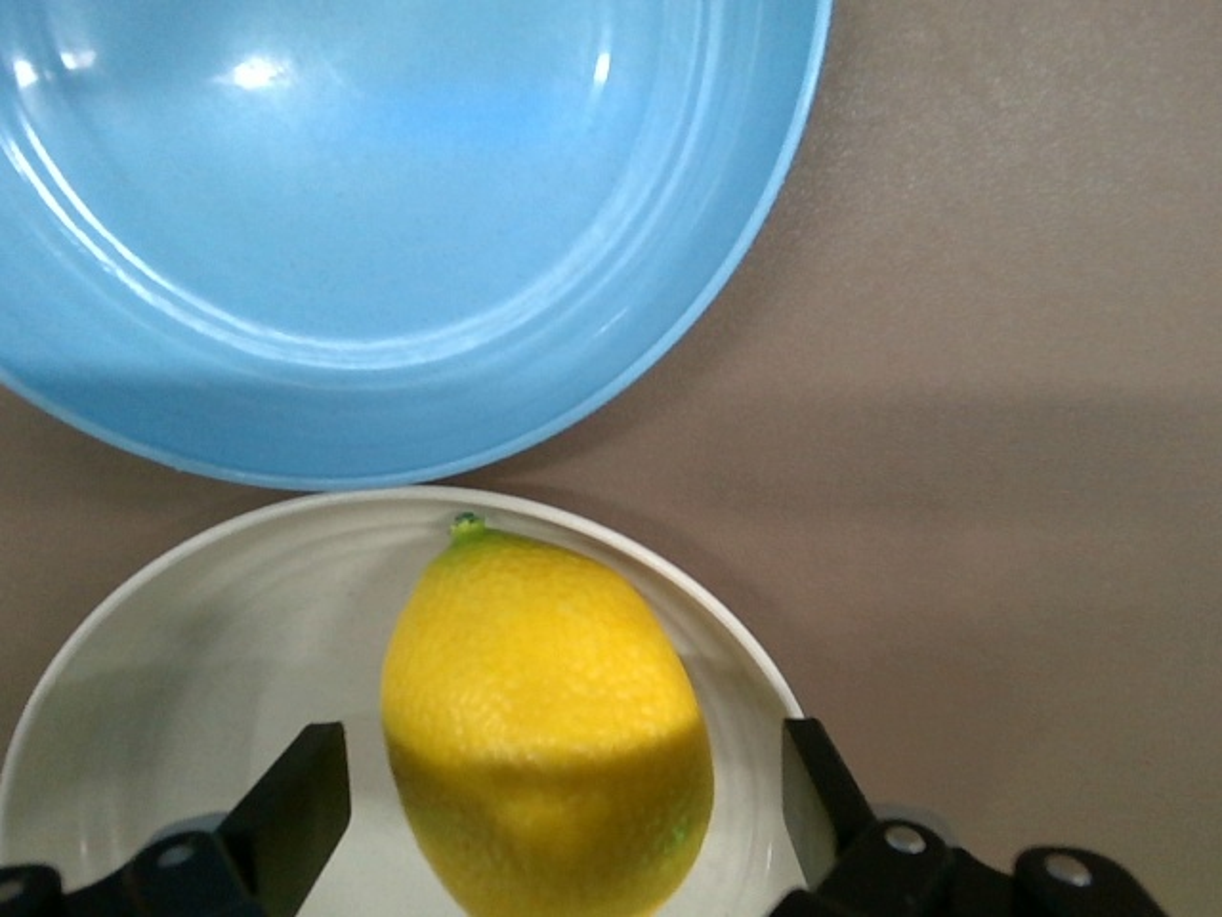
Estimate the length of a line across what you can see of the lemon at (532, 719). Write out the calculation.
Real span ≈ 6.5 cm
Edge pixels: (382, 719), (703, 719)
Apparent span = 703 − 382 = 321 px
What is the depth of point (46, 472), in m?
0.183
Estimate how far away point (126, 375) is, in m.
0.162
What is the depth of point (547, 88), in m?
0.161
